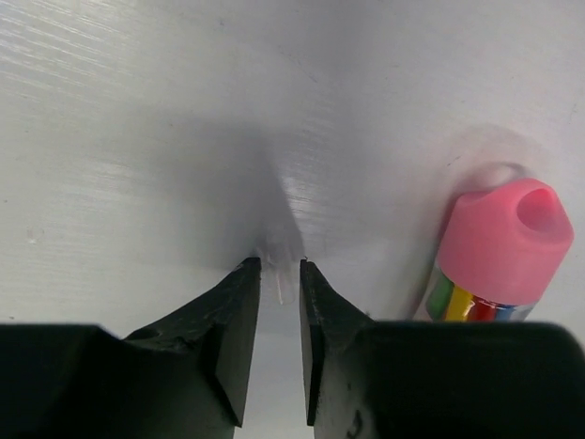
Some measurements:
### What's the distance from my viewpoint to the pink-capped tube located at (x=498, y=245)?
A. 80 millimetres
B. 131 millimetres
B. 131 millimetres

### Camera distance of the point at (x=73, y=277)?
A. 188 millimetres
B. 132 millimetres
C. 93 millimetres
B. 132 millimetres

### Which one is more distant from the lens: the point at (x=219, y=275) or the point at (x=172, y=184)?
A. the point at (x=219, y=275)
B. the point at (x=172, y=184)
A. the point at (x=219, y=275)

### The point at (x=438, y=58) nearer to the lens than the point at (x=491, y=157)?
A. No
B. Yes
B. Yes

